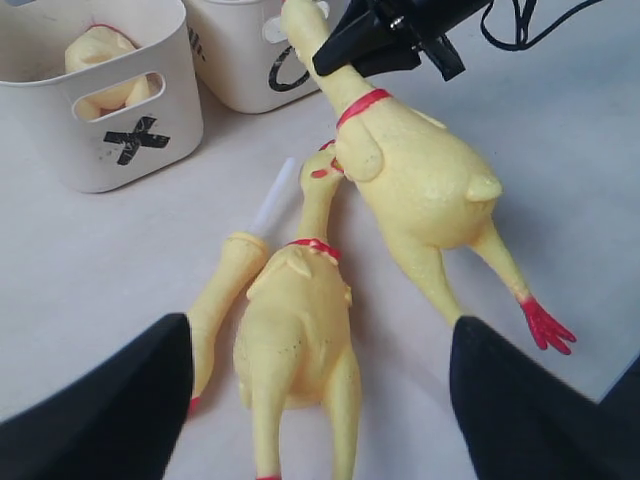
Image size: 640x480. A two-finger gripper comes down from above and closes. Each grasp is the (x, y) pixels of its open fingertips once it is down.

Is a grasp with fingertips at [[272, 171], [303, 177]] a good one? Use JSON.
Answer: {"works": true}

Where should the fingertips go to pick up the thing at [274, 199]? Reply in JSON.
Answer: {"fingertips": [[260, 191], [290, 200]]}

